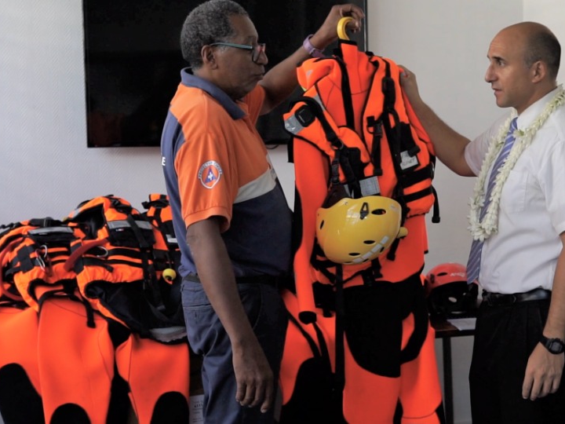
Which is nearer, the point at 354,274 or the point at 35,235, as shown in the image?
the point at 354,274

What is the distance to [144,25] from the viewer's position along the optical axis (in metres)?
2.97

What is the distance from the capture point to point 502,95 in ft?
6.13

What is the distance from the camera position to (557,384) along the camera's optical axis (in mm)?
1679

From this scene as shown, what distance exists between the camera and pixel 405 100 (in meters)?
2.08

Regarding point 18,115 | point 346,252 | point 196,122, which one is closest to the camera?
point 196,122

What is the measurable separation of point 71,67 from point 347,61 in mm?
1417

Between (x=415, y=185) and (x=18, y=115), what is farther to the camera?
(x=18, y=115)

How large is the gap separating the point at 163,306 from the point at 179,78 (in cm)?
106

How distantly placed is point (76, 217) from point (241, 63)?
3.85 ft

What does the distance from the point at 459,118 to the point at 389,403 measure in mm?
1592

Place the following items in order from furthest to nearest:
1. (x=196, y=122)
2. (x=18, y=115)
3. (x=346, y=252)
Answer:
(x=18, y=115) → (x=346, y=252) → (x=196, y=122)

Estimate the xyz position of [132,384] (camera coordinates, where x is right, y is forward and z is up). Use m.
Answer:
(-0.48, 2.31, -0.55)

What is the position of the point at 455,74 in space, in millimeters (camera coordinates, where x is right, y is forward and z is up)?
(792, 3257, 631)

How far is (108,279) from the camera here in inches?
93.3

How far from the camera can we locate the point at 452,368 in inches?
131

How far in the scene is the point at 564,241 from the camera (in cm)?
167

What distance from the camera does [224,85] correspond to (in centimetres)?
171

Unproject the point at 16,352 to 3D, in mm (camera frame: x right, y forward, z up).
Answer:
(-849, 2335, -449)

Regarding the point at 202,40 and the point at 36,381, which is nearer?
the point at 202,40

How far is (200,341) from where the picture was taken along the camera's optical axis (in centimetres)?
167

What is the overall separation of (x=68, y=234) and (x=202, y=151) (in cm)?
115

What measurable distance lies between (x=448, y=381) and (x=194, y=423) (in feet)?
3.77
